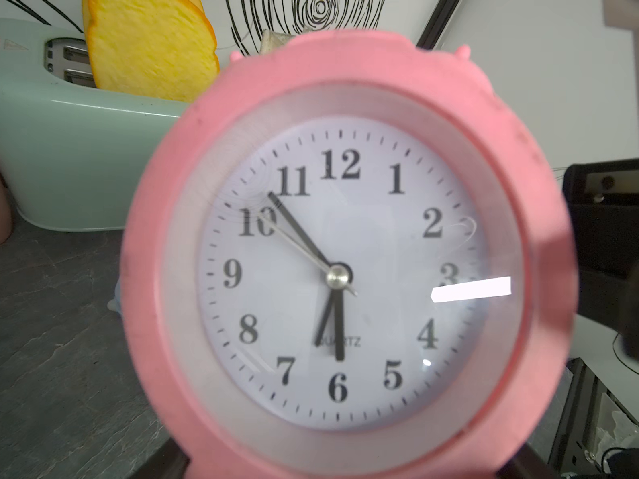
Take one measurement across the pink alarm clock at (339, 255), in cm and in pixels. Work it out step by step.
Real size ≈ 10.4 cm
Edge pixels: (121, 257), (574, 254)
Size in the image = √((574 − 121)² + (257 − 254)²) = 453 px
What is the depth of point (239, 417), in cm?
6.3
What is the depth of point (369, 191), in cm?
7.1
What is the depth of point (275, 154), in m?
0.07
